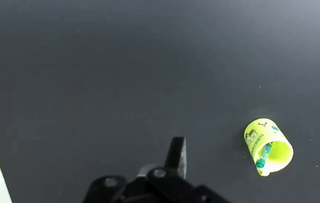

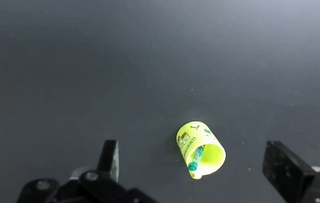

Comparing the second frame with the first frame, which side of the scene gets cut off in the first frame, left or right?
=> right
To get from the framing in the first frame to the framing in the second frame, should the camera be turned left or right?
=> right
